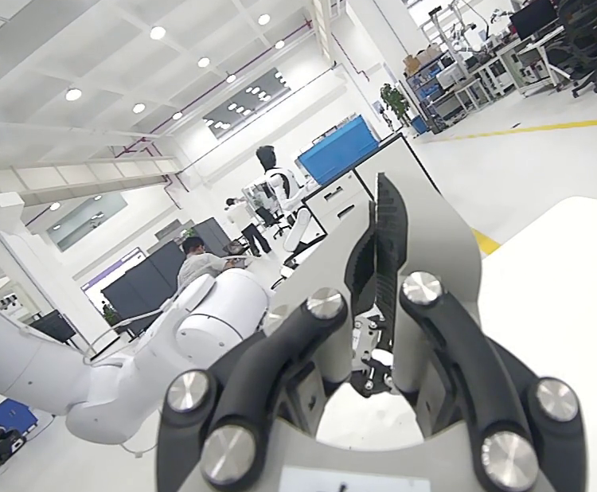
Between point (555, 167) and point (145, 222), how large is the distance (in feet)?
18.985

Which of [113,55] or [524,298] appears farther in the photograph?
[113,55]

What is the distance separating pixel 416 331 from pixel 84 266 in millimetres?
7136

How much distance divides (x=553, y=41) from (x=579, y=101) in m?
0.762

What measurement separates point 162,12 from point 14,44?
1496mm

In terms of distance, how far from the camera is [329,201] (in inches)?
84.17

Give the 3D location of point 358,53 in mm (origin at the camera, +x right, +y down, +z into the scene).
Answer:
(982, -3144, 5779)

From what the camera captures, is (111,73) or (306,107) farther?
(306,107)

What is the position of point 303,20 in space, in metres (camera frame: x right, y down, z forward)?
(0.077, -3.657, 5.754)

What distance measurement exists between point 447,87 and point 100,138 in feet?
17.191

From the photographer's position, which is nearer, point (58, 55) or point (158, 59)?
point (58, 55)

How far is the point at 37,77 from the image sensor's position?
4.048 meters

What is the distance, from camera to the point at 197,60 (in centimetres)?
531.0

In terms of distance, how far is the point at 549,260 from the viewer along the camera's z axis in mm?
519

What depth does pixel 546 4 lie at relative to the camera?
3.269 m

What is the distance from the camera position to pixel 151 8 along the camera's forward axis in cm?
399.3

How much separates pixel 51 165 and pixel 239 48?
3.203 metres

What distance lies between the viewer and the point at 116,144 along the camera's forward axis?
20.021ft

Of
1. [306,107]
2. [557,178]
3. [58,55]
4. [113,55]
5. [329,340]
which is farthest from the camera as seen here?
[306,107]

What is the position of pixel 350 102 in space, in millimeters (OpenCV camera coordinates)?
(878, -2391, 6000)

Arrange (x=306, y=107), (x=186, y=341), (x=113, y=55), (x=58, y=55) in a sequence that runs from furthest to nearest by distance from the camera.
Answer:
(x=306, y=107), (x=113, y=55), (x=58, y=55), (x=186, y=341)

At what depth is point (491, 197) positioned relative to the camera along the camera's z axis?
2828mm

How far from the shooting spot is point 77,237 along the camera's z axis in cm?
644.0
